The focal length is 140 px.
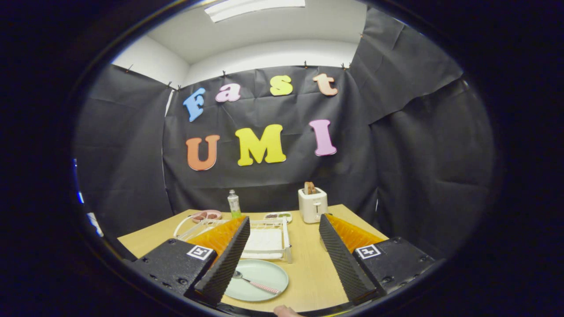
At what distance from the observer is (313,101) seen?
103.7 cm

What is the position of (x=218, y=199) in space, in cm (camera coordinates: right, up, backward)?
(-51.0, -33.1, -94.7)

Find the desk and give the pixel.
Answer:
[308, 273]

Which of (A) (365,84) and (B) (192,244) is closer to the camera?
(B) (192,244)

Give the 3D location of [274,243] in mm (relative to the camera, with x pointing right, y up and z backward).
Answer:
(-44, -351, -441)

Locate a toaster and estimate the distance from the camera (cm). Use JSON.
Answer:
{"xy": [313, 205], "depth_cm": 62.1}

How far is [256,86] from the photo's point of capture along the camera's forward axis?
1050mm

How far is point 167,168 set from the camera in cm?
91.7

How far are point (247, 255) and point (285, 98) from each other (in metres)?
1.18

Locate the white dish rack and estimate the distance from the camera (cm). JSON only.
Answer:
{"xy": [268, 240], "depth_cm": 47.2}

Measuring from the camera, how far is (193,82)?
3.487ft

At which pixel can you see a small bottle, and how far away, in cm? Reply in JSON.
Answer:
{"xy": [234, 202], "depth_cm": 69.8}

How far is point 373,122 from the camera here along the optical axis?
36.29 inches

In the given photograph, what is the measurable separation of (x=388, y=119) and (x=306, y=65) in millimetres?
982

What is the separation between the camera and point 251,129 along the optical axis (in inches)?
39.86

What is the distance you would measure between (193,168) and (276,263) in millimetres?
998

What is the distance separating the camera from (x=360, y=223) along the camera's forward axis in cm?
51.4

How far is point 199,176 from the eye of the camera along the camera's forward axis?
953mm

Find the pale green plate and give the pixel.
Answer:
[264, 270]

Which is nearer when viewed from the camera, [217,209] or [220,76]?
[217,209]

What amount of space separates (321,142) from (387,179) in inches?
23.26

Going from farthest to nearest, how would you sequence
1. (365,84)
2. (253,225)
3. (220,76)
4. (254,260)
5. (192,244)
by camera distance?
1. (220,76)
2. (365,84)
3. (253,225)
4. (254,260)
5. (192,244)
